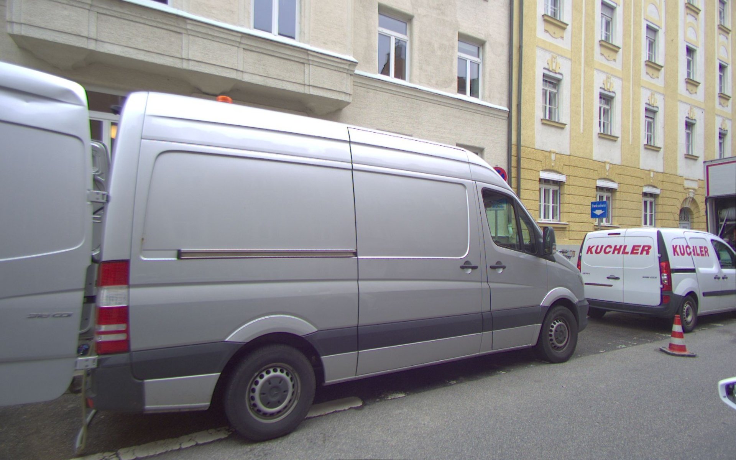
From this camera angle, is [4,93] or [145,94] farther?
[145,94]

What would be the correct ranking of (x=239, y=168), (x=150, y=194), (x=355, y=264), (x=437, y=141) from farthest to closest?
(x=437, y=141) → (x=355, y=264) → (x=239, y=168) → (x=150, y=194)

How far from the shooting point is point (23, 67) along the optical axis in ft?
7.61

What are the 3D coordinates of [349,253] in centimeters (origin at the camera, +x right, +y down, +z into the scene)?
(-19, 17, 328)

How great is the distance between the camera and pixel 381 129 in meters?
3.72

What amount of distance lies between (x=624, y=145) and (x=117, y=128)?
19.9 meters

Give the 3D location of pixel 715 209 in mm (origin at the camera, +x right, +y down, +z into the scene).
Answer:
(10072, -665, 11047)

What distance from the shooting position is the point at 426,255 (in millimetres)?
3697

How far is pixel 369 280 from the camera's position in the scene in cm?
333

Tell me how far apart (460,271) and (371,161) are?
1434 mm

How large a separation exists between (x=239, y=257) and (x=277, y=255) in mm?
291

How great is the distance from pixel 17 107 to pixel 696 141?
27234 millimetres

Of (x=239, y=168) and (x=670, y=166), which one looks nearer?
(x=239, y=168)

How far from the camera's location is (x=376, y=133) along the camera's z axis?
3704 millimetres

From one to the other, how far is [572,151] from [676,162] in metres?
8.78

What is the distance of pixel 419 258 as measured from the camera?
3.64m

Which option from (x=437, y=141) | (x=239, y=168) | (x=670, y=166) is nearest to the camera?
(x=239, y=168)

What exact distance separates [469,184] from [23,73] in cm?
376

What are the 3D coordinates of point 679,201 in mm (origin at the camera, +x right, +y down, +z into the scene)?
(16346, -1606, 20009)

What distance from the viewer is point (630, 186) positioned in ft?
56.9

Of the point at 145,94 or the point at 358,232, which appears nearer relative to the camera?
the point at 145,94

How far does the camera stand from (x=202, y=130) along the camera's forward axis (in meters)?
2.83

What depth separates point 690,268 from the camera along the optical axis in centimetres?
674
